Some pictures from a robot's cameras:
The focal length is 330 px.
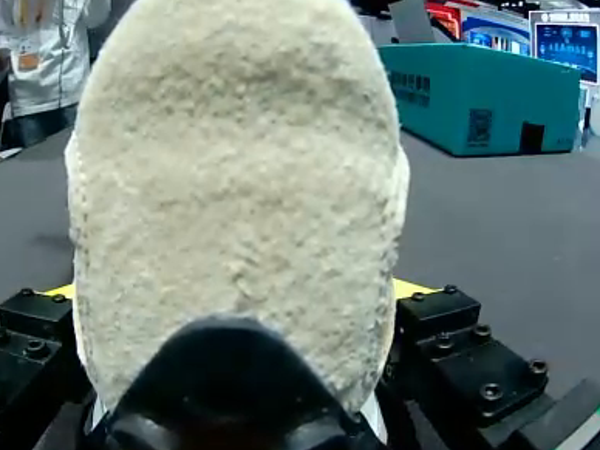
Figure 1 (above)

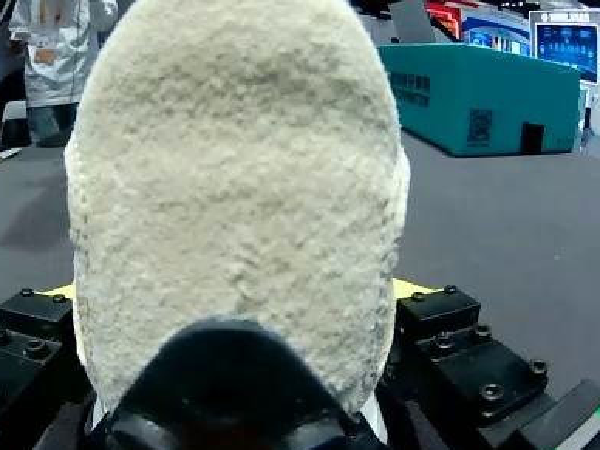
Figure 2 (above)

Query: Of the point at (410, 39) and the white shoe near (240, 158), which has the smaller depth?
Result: white shoe near (240, 158)
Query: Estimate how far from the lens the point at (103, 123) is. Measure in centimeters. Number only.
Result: 5.1
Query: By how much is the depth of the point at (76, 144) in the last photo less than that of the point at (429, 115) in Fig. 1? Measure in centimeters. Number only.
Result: 37.7
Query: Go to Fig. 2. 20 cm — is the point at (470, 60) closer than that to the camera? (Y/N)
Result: N
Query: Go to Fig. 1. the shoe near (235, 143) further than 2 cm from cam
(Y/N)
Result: Y
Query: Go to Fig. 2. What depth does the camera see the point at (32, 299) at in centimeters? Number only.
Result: 6.8
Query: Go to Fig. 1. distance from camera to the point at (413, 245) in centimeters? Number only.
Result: 20.7
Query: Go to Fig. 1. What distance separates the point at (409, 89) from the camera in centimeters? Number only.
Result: 47.5
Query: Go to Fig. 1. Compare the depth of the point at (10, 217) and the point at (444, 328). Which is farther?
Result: point at (10, 217)
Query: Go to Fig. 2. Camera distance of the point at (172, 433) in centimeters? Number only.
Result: 4.8
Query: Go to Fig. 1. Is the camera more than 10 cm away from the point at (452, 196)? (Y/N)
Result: Y
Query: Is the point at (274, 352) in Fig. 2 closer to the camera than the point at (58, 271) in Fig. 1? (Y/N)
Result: Y
